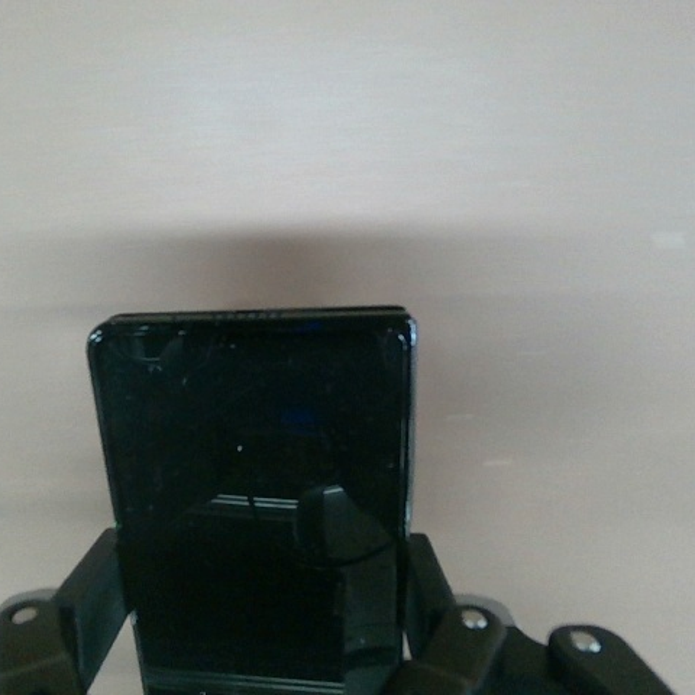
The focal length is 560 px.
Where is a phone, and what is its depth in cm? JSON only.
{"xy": [257, 427], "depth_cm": 12.7}
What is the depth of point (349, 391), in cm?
12.3
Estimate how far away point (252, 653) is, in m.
0.143
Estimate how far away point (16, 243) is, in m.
0.188
